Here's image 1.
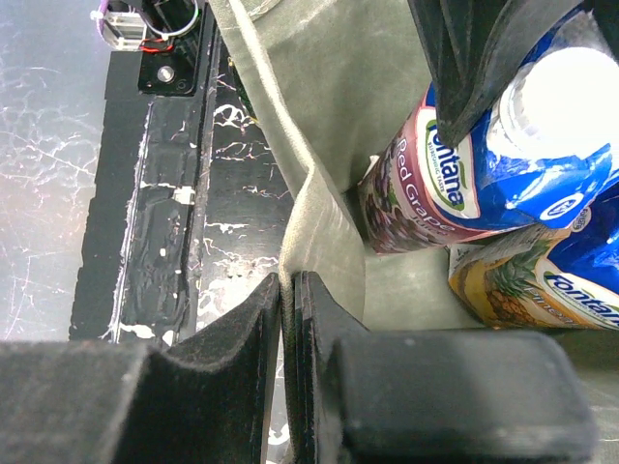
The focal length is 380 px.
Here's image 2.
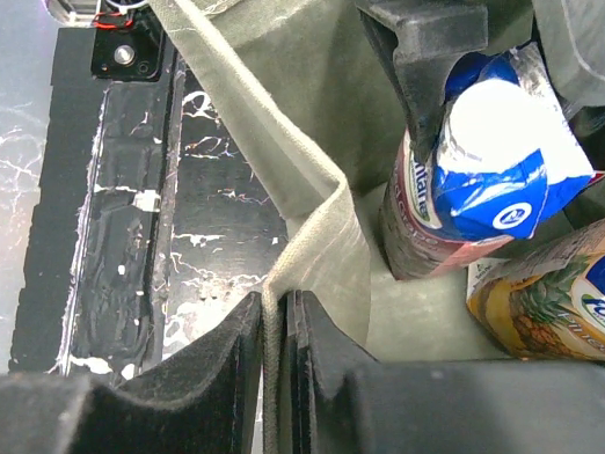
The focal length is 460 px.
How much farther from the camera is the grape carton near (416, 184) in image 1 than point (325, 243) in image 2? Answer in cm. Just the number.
6.0
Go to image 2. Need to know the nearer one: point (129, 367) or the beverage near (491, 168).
beverage near (491, 168)
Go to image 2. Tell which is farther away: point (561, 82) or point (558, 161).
point (558, 161)
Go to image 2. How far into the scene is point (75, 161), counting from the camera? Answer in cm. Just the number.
44.7
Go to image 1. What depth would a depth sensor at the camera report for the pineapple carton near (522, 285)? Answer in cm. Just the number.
26.2
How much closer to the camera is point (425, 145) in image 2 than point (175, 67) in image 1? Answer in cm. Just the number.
25.1
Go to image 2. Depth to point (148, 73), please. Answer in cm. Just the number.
45.7
